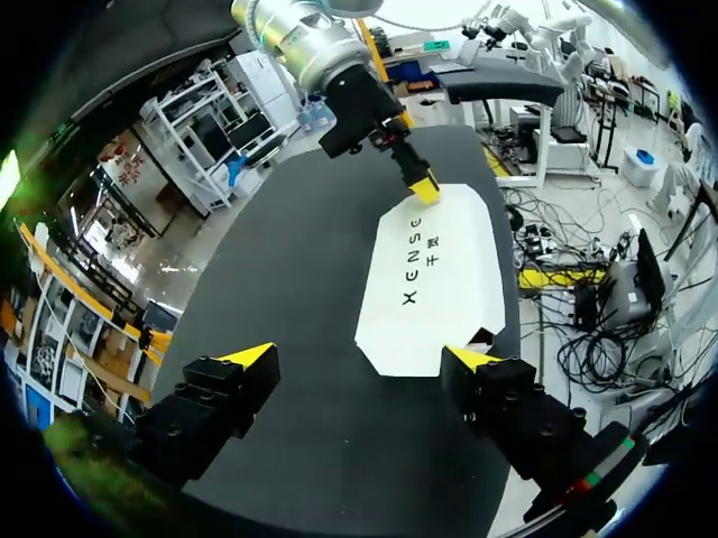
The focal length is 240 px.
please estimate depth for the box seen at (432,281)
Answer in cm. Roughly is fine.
Somewhere near 22 cm.
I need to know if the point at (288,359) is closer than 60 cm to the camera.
yes
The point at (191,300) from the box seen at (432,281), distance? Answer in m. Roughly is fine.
Just about 0.57 m.
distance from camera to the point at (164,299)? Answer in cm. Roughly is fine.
Looks like 206 cm.
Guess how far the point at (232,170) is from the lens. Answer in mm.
Around 1473 mm.
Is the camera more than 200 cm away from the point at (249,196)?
yes
